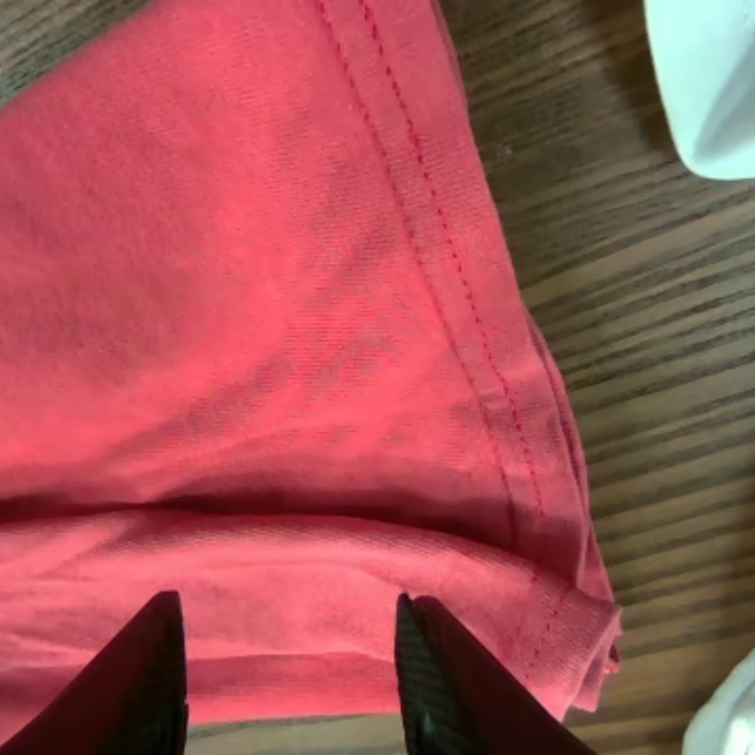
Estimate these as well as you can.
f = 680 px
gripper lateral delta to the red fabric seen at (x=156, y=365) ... left by 3.3 cm
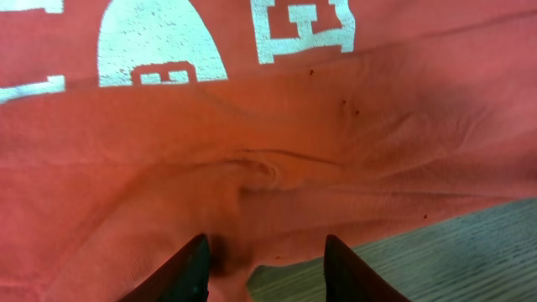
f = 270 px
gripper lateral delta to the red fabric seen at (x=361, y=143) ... right by 5.0 cm
